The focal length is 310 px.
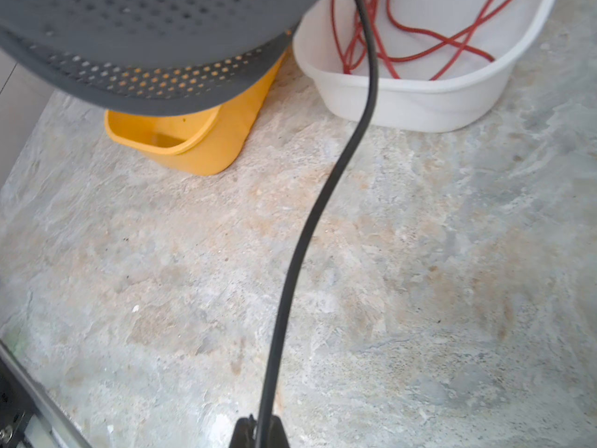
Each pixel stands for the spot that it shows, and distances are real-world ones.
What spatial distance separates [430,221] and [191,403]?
243mm

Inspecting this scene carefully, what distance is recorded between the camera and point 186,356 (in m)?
0.27

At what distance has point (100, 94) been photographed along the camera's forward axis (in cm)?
13.2

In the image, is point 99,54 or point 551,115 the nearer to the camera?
point 99,54

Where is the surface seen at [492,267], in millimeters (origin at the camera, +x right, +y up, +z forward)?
(129, -29, 228)

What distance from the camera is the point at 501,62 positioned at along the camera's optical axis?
205 millimetres

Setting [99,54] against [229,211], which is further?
[229,211]

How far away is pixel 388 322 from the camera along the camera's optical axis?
9.19 inches

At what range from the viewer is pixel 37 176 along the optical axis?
1.524 ft

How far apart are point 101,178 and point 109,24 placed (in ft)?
1.21

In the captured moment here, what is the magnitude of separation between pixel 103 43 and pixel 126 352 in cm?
28.8

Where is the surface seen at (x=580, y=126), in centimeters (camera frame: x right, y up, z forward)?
(18.7, 6.0, 24.5)

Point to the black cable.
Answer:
(313, 217)

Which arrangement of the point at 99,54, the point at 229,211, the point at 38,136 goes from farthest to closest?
the point at 38,136 > the point at 229,211 > the point at 99,54

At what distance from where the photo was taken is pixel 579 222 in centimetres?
22.3

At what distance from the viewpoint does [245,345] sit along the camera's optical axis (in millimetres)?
259

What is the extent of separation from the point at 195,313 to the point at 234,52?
0.752 ft

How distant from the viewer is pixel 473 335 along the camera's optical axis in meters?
0.22
